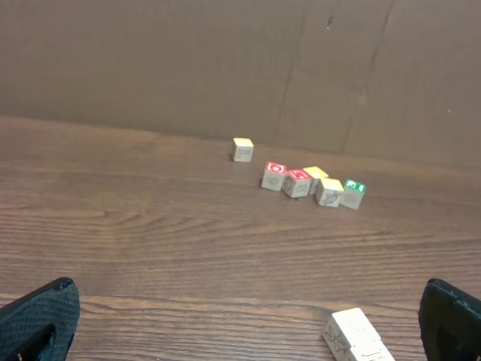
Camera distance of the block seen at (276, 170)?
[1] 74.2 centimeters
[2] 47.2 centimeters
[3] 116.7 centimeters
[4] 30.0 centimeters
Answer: [2] 47.2 centimeters
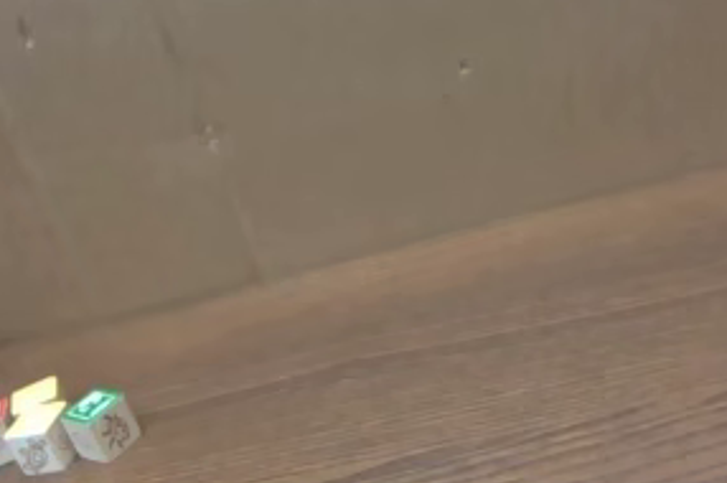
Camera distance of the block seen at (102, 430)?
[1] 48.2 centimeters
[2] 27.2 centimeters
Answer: [1] 48.2 centimeters
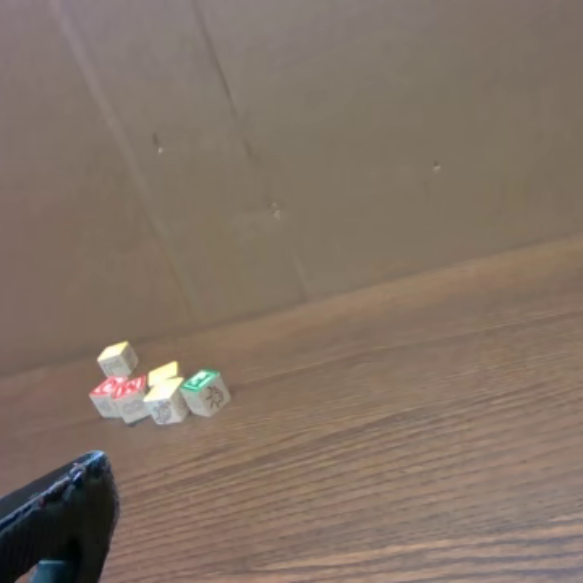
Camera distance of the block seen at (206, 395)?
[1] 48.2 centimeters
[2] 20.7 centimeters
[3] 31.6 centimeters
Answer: [1] 48.2 centimeters
